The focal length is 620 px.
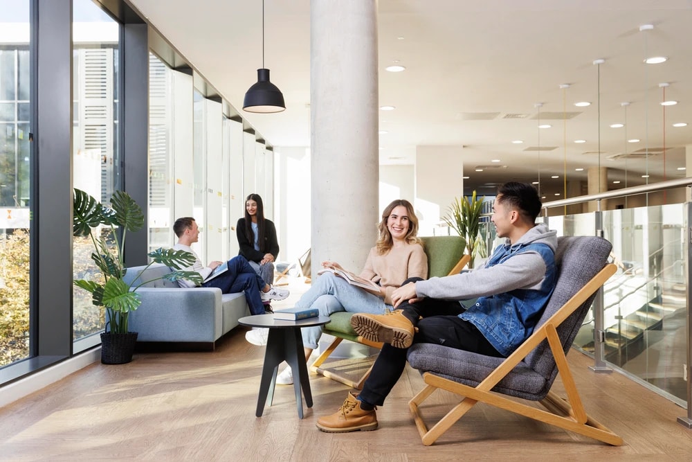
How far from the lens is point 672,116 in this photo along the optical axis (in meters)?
10.3

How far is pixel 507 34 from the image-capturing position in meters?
6.45

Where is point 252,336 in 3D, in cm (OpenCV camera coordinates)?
(-57, 64, 379)

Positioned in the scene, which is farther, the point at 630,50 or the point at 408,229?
the point at 630,50

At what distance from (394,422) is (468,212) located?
5519mm

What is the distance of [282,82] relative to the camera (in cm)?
838

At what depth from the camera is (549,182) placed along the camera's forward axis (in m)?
22.5

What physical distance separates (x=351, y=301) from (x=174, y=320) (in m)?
1.82

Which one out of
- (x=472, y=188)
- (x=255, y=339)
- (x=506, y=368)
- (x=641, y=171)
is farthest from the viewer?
(x=472, y=188)

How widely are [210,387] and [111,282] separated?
1.11 m

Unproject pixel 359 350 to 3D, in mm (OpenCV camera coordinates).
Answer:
(102, 905, 4672)

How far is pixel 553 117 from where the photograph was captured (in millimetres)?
10609

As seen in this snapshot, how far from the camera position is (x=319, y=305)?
3768mm

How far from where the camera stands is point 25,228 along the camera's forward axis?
410 centimetres

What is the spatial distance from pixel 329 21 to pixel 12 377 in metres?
3.28

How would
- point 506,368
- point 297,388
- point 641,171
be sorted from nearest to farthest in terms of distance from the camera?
point 506,368, point 297,388, point 641,171

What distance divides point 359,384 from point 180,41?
4.70 meters

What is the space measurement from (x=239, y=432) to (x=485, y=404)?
1.37 meters

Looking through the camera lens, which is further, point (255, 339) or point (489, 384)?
point (255, 339)

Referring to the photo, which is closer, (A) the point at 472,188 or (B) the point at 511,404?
(B) the point at 511,404

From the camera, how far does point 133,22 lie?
234 inches

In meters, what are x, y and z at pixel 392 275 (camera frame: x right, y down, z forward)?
(0.30, 0.28, 3.97)

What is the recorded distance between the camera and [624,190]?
3717 mm
